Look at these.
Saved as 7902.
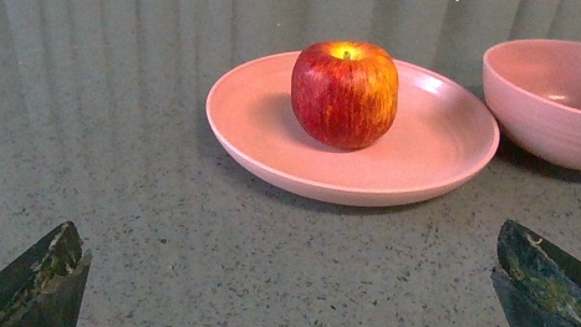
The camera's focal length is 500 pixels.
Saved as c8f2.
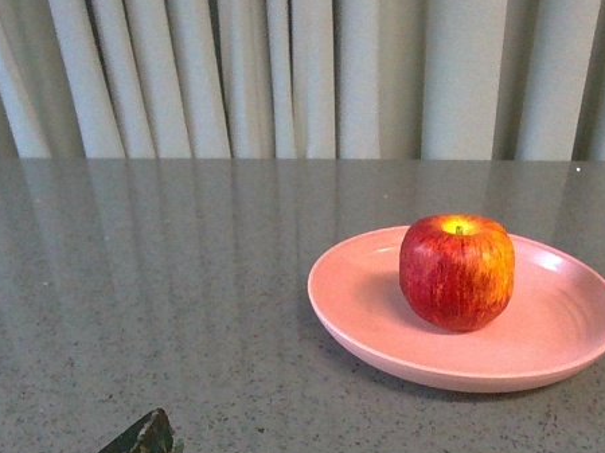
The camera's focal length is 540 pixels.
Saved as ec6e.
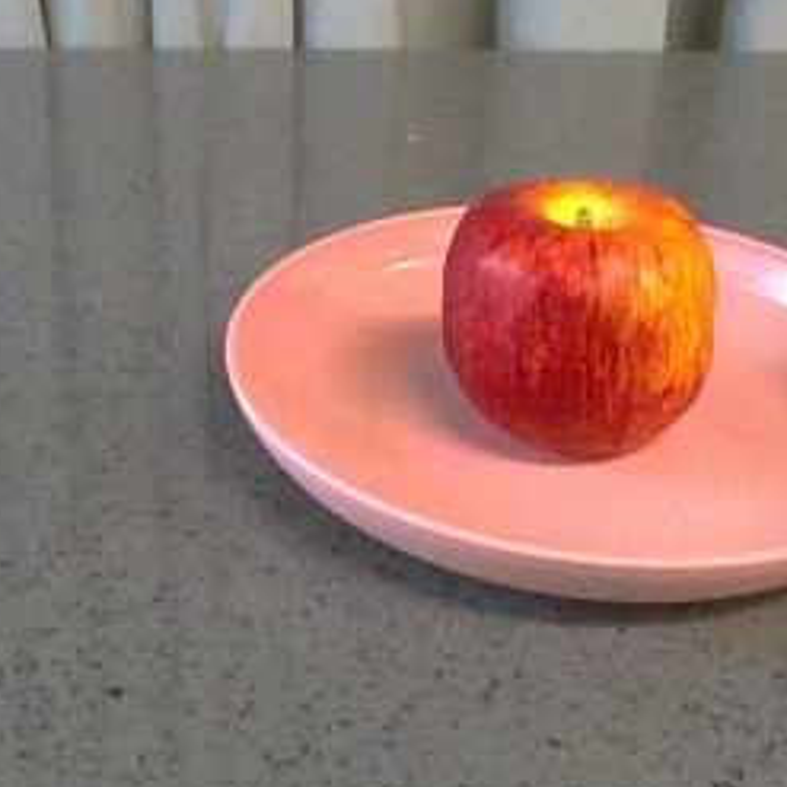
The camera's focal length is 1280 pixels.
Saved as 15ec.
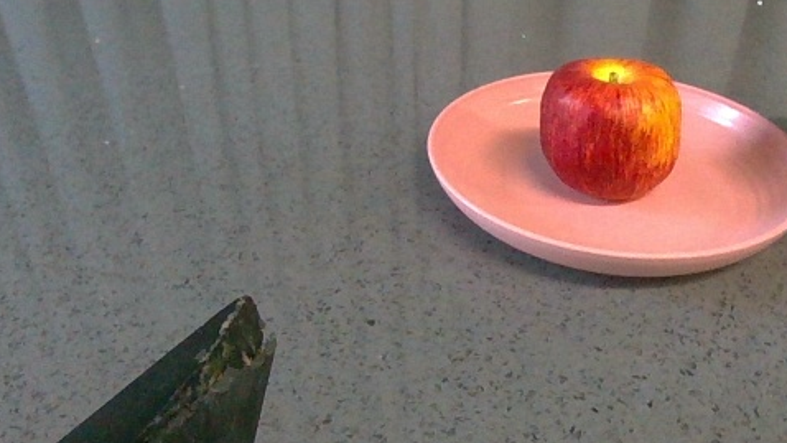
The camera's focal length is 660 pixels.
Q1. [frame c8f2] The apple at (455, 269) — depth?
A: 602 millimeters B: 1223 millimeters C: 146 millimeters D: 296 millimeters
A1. D: 296 millimeters

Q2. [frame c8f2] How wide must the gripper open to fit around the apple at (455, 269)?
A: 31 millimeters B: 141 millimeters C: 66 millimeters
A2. C: 66 millimeters

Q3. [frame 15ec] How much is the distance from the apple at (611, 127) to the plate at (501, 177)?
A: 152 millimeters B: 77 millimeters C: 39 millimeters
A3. B: 77 millimeters

